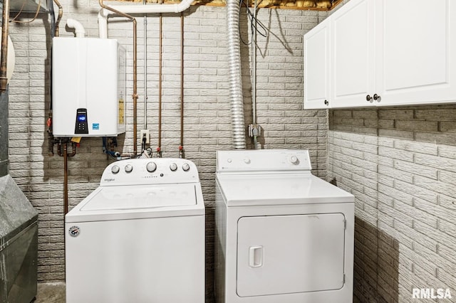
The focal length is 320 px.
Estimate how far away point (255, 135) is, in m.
2.967
